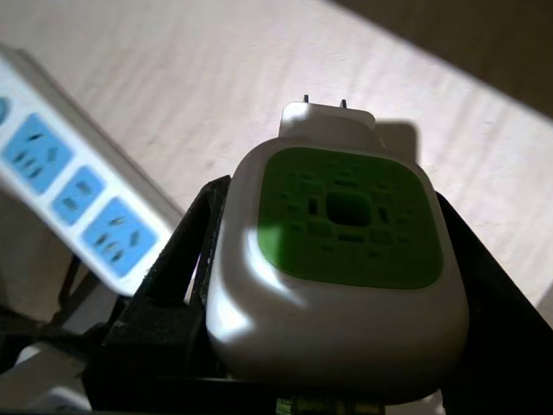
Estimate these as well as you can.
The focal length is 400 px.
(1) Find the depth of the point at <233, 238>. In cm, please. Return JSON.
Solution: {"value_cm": 8.1}
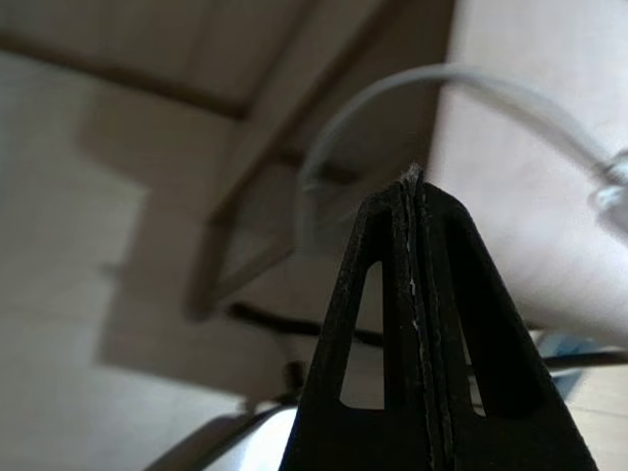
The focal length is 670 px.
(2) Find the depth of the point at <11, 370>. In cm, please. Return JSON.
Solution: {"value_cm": 84.1}
